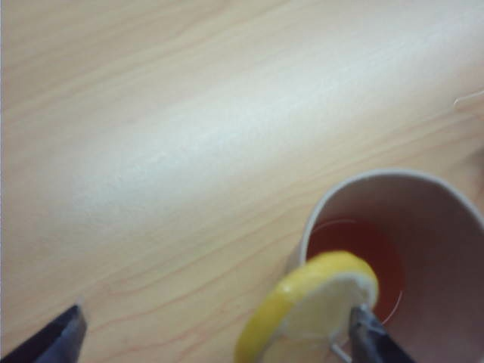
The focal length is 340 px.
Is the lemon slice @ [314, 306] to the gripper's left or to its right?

right

